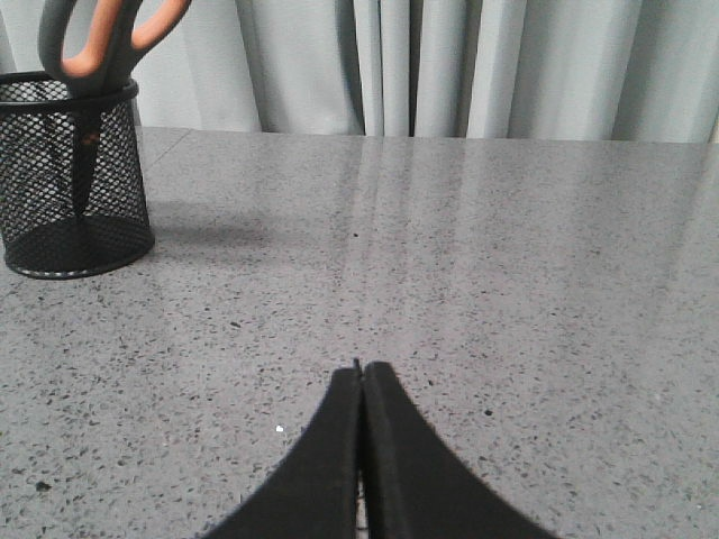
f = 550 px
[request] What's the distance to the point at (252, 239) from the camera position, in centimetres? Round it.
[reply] About 35 centimetres.
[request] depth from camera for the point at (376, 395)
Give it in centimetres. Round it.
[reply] About 10 centimetres.
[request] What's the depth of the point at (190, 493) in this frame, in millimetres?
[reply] About 181 millimetres.
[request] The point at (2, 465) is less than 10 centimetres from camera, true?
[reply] Nope.
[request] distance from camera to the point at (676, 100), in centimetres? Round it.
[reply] About 58 centimetres.
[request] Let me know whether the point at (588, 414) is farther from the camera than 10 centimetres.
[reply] Yep.
